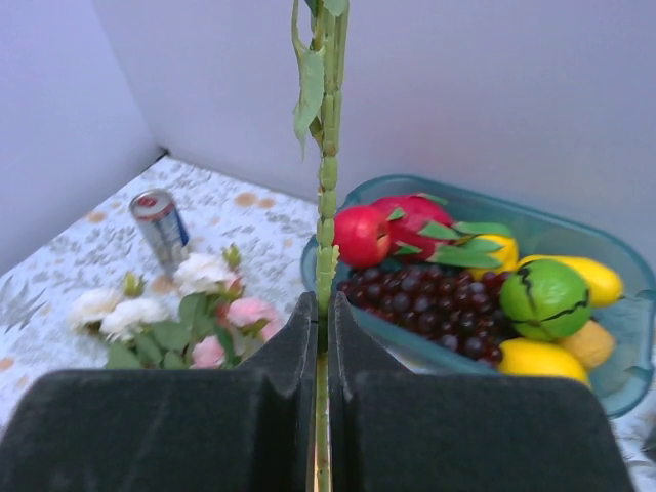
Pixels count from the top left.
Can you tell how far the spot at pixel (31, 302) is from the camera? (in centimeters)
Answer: 56.8cm from the camera.
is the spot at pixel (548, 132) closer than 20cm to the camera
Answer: No.
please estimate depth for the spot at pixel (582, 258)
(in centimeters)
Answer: Roughly 46.6cm.
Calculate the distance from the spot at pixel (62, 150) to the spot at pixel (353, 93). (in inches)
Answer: Estimated: 19.8in.
